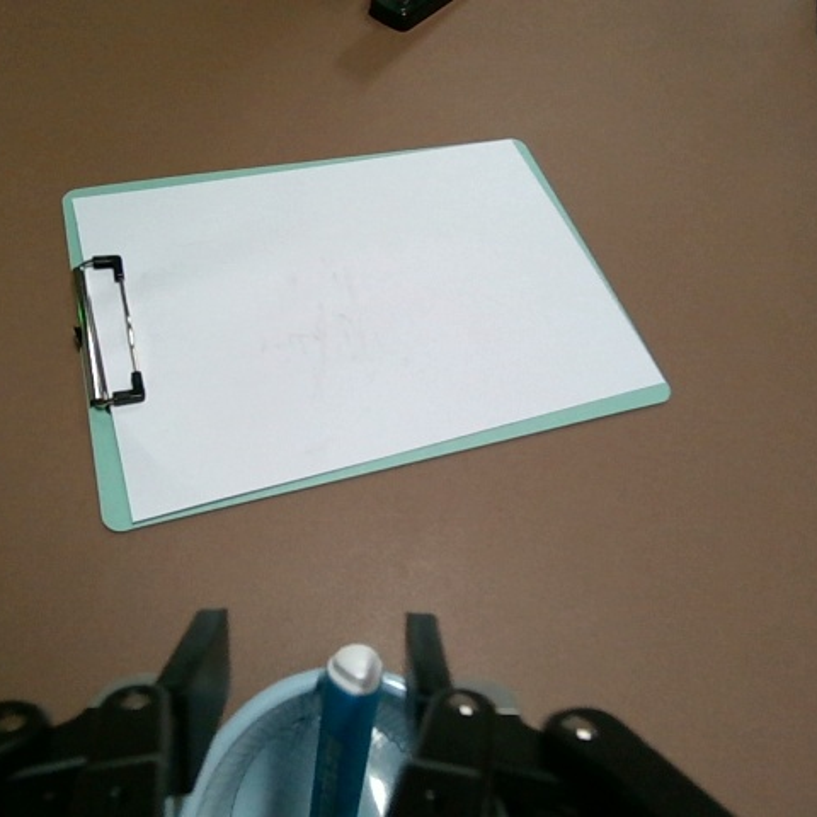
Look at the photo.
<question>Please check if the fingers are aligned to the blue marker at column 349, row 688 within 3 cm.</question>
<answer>Yes.</answer>
